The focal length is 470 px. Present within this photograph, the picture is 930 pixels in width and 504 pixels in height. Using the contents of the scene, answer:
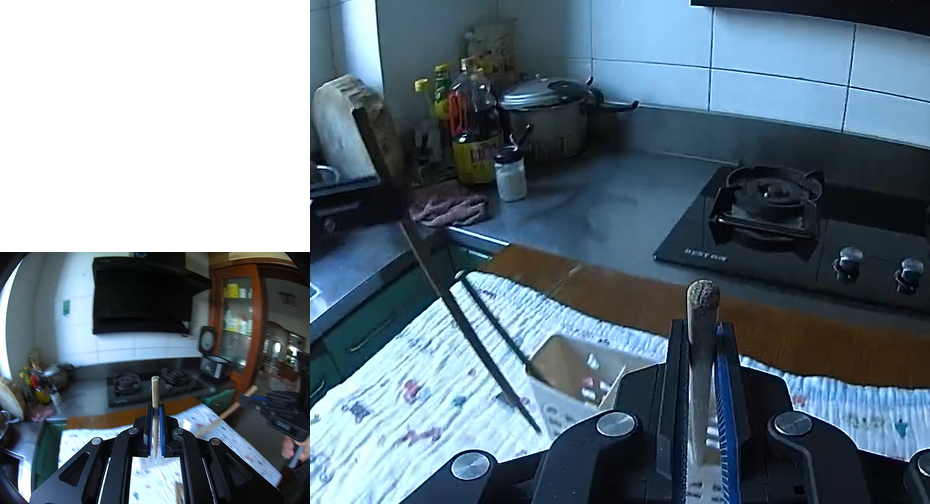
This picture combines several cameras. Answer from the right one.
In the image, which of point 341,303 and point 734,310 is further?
point 341,303

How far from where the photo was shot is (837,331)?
1.901 ft

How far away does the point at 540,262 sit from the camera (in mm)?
761

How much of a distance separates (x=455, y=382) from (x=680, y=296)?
0.336m

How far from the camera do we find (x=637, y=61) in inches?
43.47

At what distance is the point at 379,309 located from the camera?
2.600 ft

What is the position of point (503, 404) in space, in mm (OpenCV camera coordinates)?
(-137, 175, 508)

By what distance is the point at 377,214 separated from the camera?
179 millimetres

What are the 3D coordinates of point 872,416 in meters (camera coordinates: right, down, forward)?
(0.272, 0.189, 0.441)

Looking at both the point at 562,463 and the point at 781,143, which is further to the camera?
the point at 781,143

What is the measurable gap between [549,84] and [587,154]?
20.9 centimetres

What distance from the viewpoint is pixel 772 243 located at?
78.9 cm

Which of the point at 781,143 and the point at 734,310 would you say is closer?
the point at 734,310

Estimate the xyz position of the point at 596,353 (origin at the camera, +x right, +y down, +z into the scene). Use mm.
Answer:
(-21, 86, 391)

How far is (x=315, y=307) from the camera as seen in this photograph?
690 millimetres

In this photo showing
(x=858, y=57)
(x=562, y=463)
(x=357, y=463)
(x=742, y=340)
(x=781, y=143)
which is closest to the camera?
(x=562, y=463)

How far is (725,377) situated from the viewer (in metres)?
0.095

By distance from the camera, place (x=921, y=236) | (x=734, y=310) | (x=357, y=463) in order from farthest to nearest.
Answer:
(x=921, y=236) > (x=734, y=310) > (x=357, y=463)

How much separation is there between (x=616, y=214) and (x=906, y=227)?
0.585m

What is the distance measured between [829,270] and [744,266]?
143 millimetres

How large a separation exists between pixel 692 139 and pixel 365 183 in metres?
1.008

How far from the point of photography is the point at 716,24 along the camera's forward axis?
3.170ft

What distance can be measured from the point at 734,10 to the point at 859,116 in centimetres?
37.6
